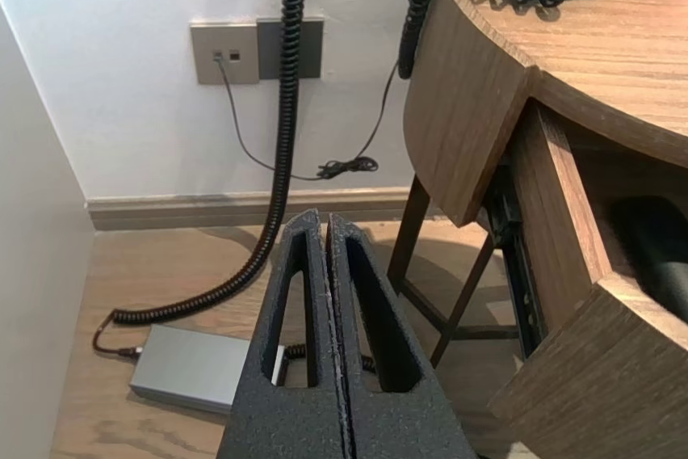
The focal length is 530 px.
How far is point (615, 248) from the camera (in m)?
0.352
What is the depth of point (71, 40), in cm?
65.1
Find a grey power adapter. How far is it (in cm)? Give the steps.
Location: (195, 370)
Opposite edges: (180, 405), (196, 331)
Apparent size = √((196 − 180)² + (405 − 331)²) = 76 px
True size ≈ 10.2 cm
Distance from the camera = focal length × true size ÷ apparent size = 530 × 10.2 ÷ 76 = 71.1 cm
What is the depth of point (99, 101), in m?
0.729
